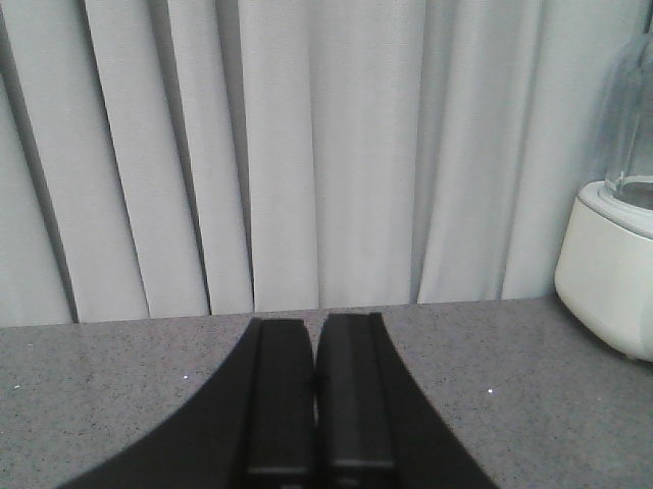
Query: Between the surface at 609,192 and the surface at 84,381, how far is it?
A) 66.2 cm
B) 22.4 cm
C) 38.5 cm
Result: A
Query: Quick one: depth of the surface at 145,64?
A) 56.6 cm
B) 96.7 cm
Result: A
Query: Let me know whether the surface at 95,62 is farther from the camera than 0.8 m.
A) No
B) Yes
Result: A
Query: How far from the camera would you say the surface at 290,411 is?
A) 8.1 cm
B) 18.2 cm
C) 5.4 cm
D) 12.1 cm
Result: A
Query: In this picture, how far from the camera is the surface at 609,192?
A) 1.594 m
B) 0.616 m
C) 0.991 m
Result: B
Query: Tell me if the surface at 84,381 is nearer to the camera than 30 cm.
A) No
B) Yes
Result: A
